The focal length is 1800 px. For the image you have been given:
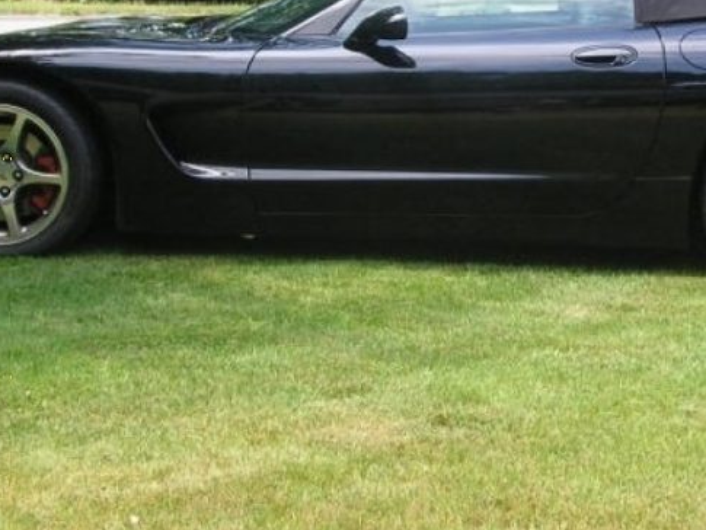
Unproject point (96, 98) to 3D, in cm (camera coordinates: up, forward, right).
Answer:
(63, 683, -97)

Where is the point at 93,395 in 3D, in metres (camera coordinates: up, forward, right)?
(-0.34, 4.82, -0.68)

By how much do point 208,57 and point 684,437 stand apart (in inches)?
119

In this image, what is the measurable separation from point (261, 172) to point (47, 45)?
0.97 metres

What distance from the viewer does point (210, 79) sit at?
6819 mm

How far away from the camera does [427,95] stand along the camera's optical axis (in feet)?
22.1

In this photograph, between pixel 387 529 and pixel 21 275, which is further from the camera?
pixel 21 275

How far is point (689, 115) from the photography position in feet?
21.8

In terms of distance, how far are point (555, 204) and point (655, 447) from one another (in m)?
2.50

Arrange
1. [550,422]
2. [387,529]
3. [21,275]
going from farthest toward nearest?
[21,275], [550,422], [387,529]

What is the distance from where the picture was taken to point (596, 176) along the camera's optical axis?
6.74 meters

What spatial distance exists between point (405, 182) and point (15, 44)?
160 cm

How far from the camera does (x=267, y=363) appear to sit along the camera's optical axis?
5.21 m

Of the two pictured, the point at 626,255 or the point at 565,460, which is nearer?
the point at 565,460

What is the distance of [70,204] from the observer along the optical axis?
6.85 m

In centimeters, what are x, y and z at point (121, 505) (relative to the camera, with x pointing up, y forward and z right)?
(-52, 392, -50)

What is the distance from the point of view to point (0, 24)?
26.4 metres

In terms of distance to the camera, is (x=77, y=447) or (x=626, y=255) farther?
(x=626, y=255)

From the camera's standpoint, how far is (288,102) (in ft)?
22.2

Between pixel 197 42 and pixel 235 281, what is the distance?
105 centimetres

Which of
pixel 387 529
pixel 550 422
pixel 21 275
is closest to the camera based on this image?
pixel 387 529

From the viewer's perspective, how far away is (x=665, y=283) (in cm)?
665

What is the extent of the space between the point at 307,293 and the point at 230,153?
2.63 feet
